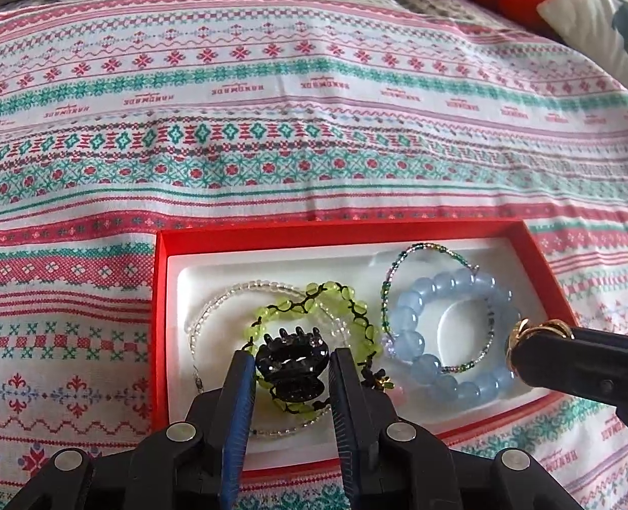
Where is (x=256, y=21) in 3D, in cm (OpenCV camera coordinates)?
(-5.2, -22.5, 30.6)

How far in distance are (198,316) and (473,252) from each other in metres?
0.13

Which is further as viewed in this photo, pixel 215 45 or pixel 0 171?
pixel 215 45

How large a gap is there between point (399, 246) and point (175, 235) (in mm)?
98

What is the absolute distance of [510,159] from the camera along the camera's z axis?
0.30 metres

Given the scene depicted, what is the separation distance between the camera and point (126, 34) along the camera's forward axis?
27.4 centimetres

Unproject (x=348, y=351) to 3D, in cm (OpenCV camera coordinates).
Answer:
(1.2, 3.1, 11.9)

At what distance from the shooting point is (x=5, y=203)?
174mm

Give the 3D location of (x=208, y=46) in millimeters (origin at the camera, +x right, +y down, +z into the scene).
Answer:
(-93, -188, 289)

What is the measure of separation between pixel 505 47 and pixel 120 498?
53.6 cm

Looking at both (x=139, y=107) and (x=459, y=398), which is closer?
(x=459, y=398)

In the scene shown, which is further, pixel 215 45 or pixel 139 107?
pixel 215 45

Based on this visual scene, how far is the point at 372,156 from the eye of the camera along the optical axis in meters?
0.24

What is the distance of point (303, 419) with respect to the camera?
0.12 metres

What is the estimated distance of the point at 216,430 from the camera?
7.8 centimetres

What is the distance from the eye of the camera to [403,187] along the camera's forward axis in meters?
0.24

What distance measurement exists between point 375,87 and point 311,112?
0.274 feet

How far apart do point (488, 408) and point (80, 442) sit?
0.566 ft

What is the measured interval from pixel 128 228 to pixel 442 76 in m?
0.33

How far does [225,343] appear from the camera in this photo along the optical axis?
136 millimetres

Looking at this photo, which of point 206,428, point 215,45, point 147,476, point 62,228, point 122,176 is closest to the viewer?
point 147,476

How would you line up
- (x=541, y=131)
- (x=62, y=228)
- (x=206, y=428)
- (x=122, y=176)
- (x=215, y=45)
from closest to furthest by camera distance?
(x=206, y=428) → (x=62, y=228) → (x=122, y=176) → (x=215, y=45) → (x=541, y=131)

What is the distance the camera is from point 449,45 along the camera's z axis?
0.36 metres
